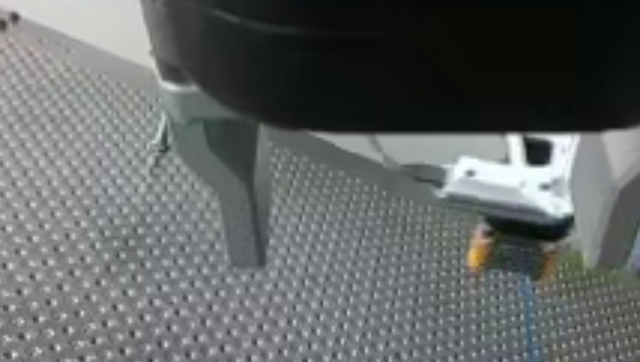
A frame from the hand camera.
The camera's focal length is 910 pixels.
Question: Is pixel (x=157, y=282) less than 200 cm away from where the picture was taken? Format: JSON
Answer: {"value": true}

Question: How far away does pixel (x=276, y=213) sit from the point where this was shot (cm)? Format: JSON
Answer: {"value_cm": 83.2}

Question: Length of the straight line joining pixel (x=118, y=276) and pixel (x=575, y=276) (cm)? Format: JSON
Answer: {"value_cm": 49.5}

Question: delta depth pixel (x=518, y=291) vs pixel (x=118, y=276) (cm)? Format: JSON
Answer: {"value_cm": 19.8}

